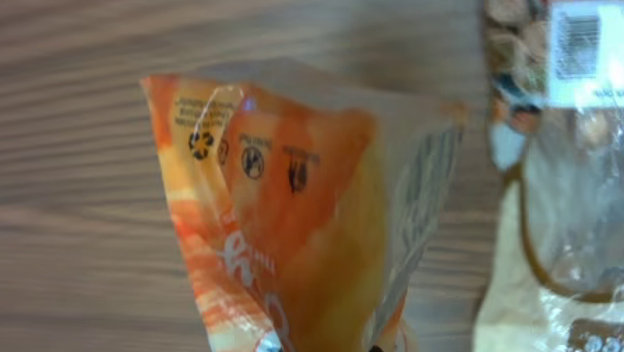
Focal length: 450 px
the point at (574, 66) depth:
180mm.
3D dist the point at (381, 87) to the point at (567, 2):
86mm.
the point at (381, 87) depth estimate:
221mm.
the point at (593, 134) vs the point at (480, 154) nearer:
The point at (593, 134).
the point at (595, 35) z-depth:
174mm.
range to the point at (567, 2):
179mm.
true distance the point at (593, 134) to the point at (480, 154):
53mm.
